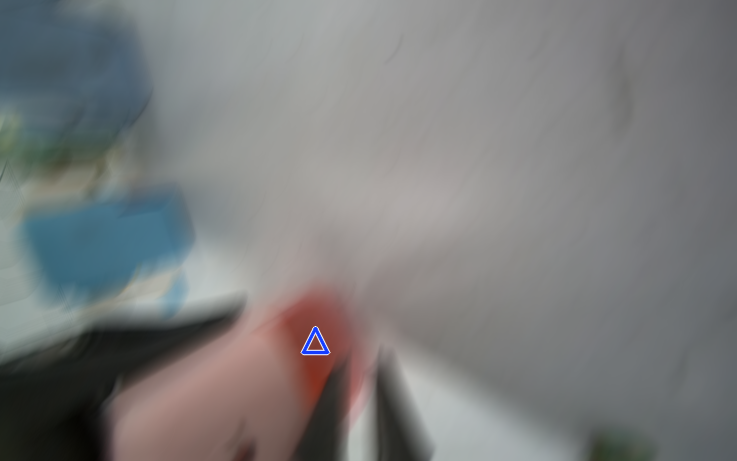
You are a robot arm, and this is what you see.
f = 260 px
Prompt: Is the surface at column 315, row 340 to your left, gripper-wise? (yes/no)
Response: Yes.

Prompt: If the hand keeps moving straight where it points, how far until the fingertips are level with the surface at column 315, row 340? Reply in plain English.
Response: 0.015 m forward.

